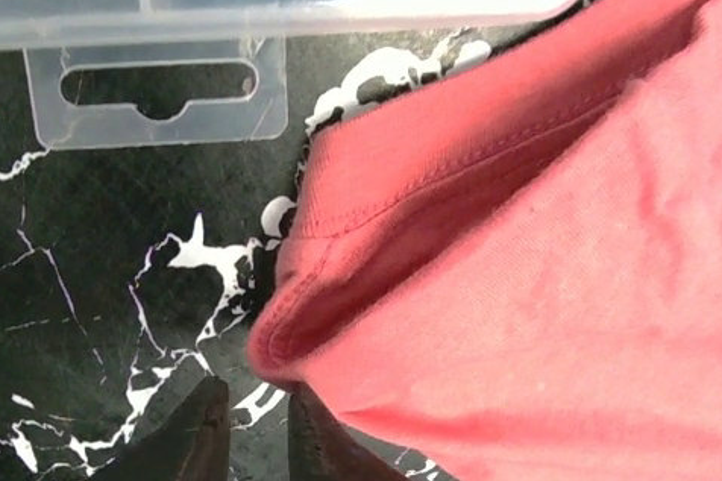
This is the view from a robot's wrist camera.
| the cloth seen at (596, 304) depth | 0.163 m. |
